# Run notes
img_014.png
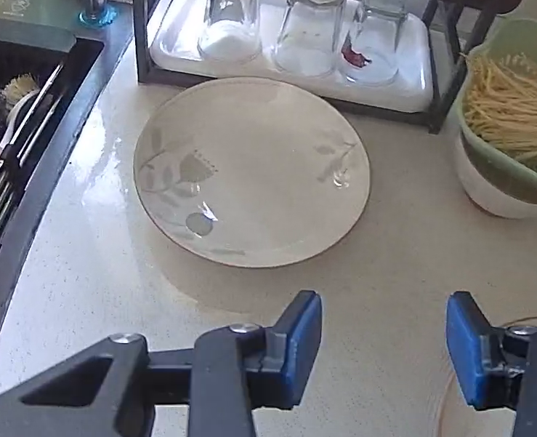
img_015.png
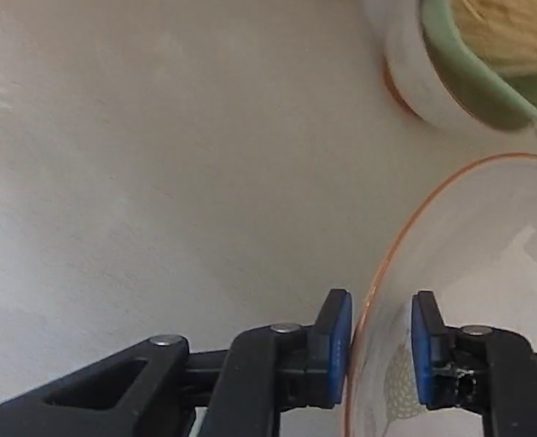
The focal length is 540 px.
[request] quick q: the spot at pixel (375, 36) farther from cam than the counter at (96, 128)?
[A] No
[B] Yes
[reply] B
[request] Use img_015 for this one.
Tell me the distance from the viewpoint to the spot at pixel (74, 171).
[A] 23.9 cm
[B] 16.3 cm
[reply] A
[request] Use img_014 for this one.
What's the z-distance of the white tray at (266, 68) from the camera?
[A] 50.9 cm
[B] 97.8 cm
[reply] A
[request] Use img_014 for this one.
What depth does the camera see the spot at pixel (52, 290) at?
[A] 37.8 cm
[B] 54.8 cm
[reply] A
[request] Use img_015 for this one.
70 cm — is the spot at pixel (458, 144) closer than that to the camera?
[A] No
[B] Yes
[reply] B
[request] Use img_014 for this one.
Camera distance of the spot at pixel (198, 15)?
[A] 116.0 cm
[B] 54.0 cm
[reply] B
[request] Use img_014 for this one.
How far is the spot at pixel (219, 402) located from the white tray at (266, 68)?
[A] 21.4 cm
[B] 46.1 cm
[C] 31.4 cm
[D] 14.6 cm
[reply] B
